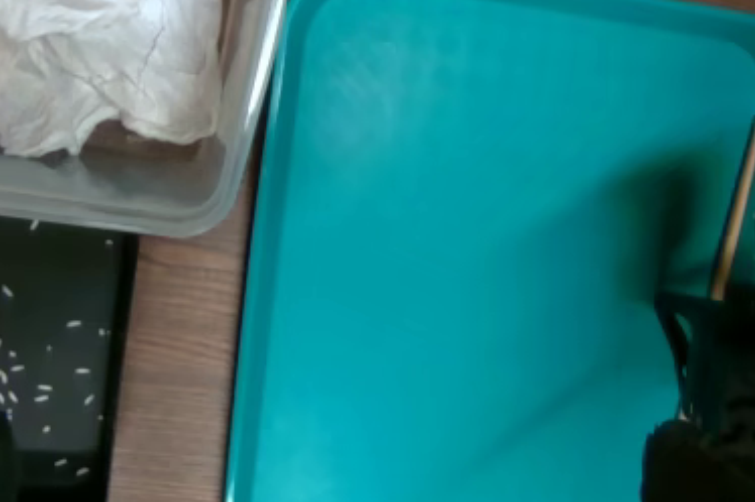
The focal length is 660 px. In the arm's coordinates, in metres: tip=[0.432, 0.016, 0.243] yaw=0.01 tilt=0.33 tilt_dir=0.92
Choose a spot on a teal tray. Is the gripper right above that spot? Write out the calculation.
Teal tray: pixel (513, 111)
Where the gripper would land: (230, 187)
Gap right in the picture ≈ 0.150 m
Gap up in the picture ≈ 0.037 m
Picture right, in the arm's axes = (cos(yaw), sin(yaw)) = (cos(0.01), sin(0.01)) = (1.000, 0.010)
Picture up, in the arm's axes = (-sin(yaw), cos(yaw)) = (-0.010, 1.000)
Move = gap right × picture right + gap up × picture up = 0.150 × (1.000, 0.010) + 0.037 × (-0.010, 1.000) = (0.150, 0.038) m
New position = tip + move = (0.432, 0.016) + (0.150, 0.038) = (0.582, 0.054) m
Distance to move = √(0.150² + 0.038²) = 0.155 m
Lined up (within 0.02 m)? 0.155 ≥ 0.02, so no
